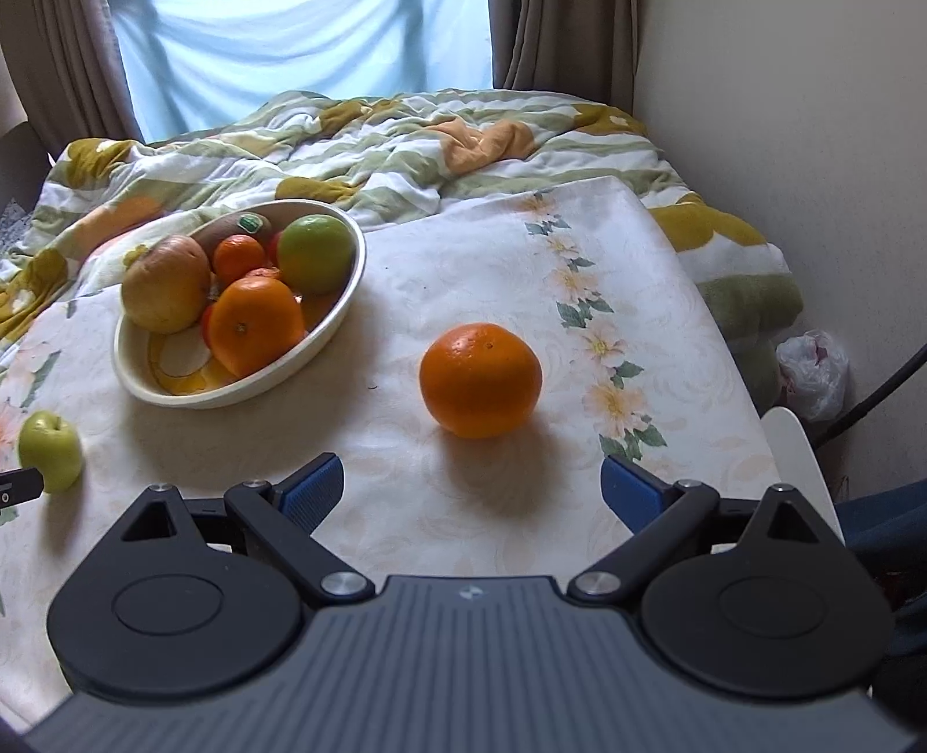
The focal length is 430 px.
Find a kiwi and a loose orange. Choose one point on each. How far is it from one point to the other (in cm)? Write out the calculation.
Kiwi: pixel (241, 226), depth ≈ 27.7 cm
Loose orange: pixel (480, 380), depth ≈ 19.0 cm
Gap across the image ≈ 20.2 cm
Depth gap = 27.7 - 19.0 = 8.7 cm
Distance = sqrt(gap across the image^2 + depth gap^2) = sqrt(20.2^2 + 8.7^2) = 22.0 cm
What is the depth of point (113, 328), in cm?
28.0
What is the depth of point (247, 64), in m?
1.06
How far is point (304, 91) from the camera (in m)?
1.08
